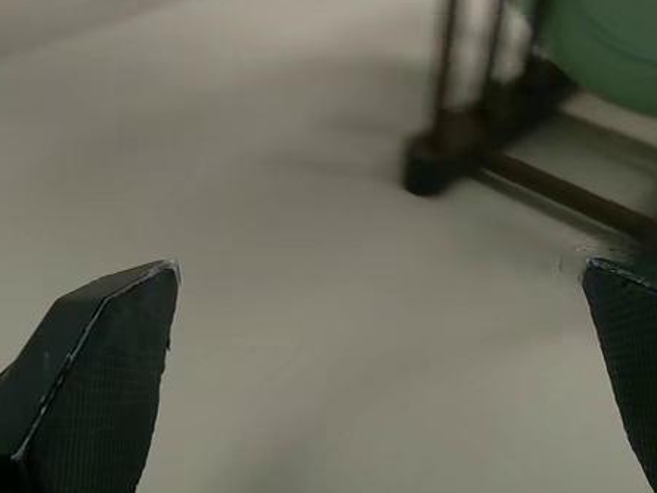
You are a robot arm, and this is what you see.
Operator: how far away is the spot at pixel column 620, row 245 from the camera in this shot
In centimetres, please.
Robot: Maybe 23.3cm.
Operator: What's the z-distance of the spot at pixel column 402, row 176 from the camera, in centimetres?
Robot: Its depth is about 26.9cm.
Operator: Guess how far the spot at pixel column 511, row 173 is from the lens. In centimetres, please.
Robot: That's 25.9cm.
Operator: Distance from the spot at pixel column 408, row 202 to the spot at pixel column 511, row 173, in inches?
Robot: approx 1.9in
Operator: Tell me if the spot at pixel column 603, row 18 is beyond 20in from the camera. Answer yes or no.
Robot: no
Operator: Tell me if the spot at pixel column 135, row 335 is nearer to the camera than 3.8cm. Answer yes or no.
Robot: no
